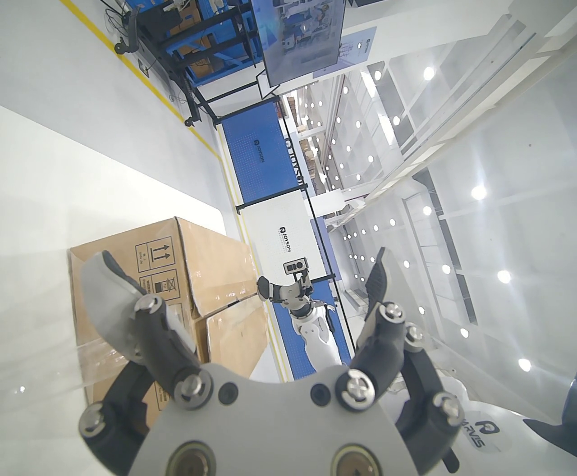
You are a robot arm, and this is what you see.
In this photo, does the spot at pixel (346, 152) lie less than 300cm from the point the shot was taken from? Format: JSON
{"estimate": false}

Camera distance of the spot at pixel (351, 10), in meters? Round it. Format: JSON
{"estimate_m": 2.40}

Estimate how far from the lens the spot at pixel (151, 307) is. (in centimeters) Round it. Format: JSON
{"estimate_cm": 8}

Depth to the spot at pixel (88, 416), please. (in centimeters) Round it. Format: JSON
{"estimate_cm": 6}

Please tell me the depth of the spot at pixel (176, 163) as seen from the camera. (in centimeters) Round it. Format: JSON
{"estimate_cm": 191}

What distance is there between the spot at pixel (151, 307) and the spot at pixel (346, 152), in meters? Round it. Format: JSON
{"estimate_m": 7.35}

